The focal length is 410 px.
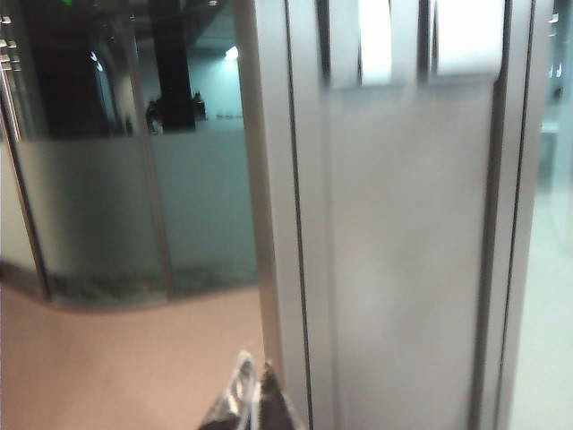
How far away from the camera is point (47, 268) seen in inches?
107.75

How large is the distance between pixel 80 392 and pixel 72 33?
1958 mm

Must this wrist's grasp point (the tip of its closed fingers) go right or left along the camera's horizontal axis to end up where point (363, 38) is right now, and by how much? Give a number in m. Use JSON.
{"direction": "right", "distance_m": 0.069}

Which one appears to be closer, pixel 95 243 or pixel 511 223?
pixel 511 223

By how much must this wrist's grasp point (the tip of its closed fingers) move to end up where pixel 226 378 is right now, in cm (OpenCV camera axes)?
(-32.1, 75.1, 188.8)

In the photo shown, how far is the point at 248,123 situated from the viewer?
0.379 meters

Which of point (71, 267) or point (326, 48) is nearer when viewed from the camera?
point (326, 48)

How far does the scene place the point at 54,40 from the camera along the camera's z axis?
7.729ft

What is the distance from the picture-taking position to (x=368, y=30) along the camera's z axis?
357mm

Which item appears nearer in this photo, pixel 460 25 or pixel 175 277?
pixel 460 25

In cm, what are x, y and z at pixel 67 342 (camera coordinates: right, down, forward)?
(-131.2, 73.3, 236.8)

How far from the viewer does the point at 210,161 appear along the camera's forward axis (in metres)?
2.641

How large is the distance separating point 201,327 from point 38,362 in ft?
2.857

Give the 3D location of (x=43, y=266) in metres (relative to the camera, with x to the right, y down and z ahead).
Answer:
(-1.704, 0.342, 2.778)

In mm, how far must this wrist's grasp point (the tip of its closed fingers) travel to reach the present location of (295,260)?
288

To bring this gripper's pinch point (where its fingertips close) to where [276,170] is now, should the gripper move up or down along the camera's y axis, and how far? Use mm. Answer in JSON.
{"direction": "up", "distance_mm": 78}

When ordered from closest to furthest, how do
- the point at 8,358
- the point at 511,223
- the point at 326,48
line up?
the point at 326,48
the point at 511,223
the point at 8,358

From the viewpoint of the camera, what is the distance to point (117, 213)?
8.586 ft

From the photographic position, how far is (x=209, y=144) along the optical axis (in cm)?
261.2

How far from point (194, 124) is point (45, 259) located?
1.354 m

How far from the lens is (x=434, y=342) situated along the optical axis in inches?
19.52

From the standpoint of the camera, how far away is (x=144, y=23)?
7.871 feet

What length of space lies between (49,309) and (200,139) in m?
1.558

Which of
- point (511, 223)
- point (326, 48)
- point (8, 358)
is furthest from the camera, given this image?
point (8, 358)

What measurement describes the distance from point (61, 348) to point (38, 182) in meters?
1.022

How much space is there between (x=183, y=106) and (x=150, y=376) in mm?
1563

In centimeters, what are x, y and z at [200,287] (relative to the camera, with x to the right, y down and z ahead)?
(-66.2, 50.0, 286.4)
